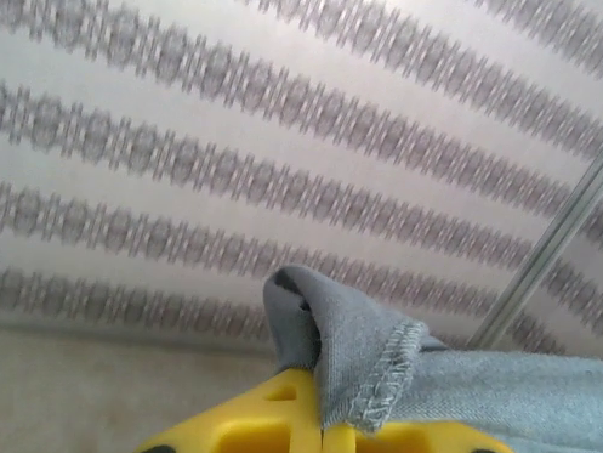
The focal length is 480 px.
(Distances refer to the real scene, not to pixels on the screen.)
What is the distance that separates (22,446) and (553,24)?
96.8cm

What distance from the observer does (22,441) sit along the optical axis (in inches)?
23.77

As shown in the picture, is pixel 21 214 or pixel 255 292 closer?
pixel 21 214

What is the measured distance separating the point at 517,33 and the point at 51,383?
875 millimetres

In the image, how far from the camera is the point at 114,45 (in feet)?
1.93

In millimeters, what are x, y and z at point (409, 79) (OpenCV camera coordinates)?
(166, -225, 723)

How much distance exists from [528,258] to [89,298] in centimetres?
85.8

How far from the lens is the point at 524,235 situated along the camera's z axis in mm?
966

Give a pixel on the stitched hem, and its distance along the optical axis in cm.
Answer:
(382, 371), 7.6 cm

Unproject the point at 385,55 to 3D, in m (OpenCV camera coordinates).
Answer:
(0.123, -0.251, 0.693)

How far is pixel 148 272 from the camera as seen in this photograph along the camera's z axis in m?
0.77

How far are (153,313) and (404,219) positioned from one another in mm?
465

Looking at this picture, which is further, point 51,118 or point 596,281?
point 596,281

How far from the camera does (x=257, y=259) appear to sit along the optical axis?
0.81m

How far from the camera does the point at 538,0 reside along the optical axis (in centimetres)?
71.5

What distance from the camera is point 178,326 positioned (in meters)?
0.83

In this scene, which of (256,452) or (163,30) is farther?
(163,30)

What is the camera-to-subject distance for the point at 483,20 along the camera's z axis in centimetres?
70.7
